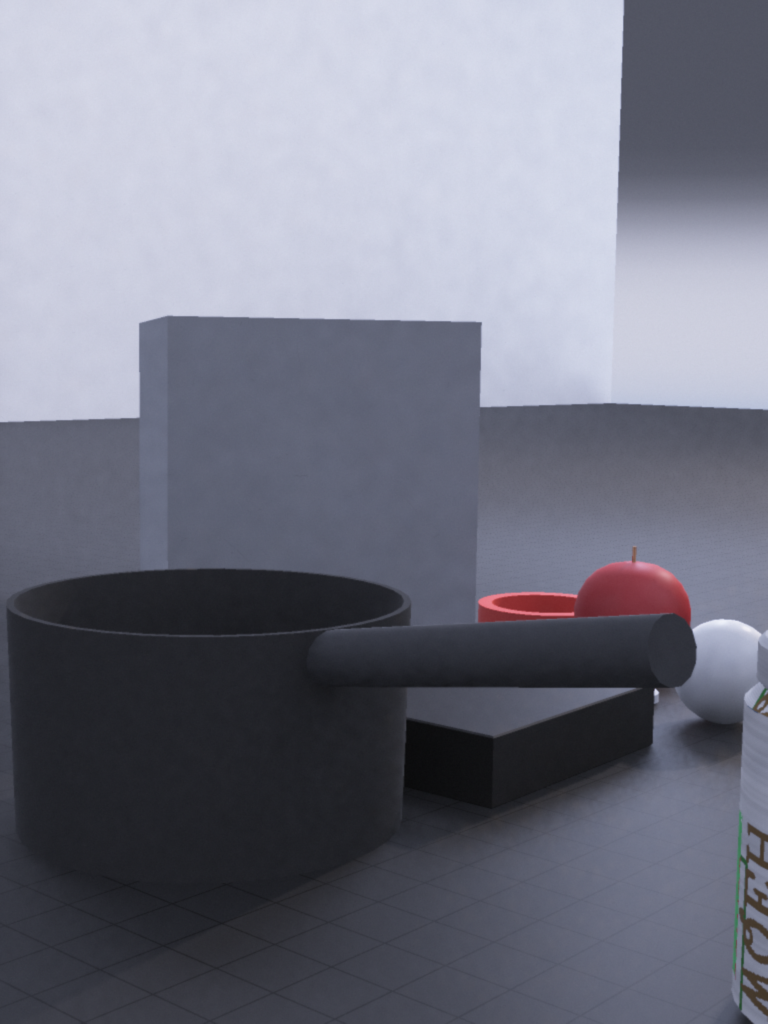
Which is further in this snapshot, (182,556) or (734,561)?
(734,561)

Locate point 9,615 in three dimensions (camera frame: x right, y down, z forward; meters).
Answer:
(-0.151, 0.042, 0.587)

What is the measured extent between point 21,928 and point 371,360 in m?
0.495

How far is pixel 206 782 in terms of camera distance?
0.544 m

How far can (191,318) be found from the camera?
89.4 cm

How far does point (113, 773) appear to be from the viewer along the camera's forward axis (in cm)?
54.8

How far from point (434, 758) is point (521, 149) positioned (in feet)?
16.351

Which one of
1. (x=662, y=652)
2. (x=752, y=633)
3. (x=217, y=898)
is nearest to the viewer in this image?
(x=662, y=652)

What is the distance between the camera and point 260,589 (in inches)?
27.62

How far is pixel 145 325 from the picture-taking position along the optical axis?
1101 millimetres

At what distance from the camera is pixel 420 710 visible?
2.245ft

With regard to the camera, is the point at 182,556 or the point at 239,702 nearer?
the point at 239,702

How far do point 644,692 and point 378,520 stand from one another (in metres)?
0.251

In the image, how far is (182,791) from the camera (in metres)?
0.544

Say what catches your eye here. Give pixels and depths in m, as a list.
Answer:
- pot (257, 712): 0.545 m

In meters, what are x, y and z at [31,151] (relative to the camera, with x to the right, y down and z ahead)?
(-0.923, -0.944, 3.817)

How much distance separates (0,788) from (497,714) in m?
0.230

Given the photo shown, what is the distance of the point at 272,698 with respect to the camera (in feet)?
1.792
